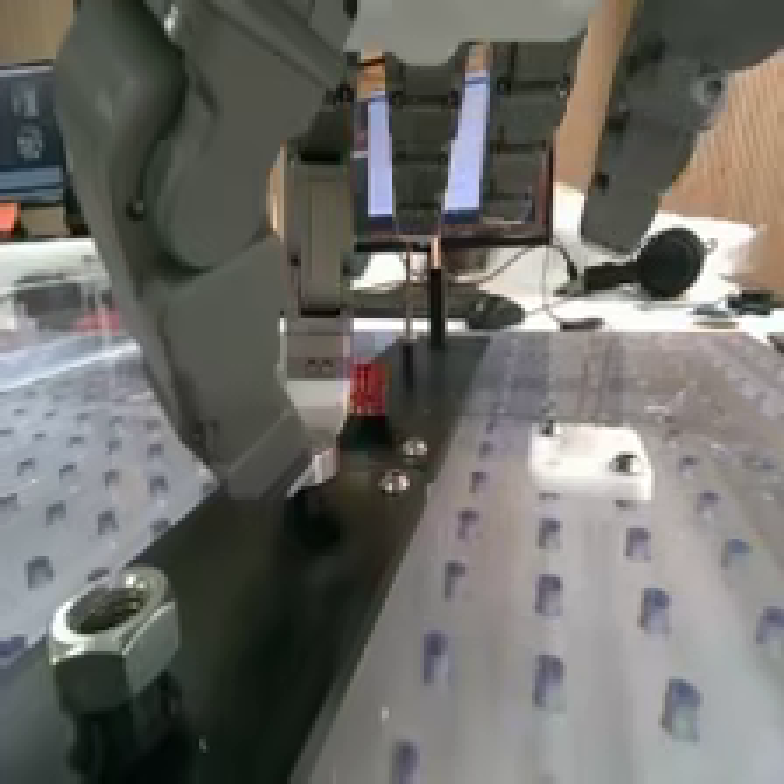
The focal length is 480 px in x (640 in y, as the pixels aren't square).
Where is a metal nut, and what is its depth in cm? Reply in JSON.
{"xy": [106, 642], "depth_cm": 7.5}
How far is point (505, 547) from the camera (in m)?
0.136
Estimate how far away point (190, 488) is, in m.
0.180
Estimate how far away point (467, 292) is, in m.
0.904
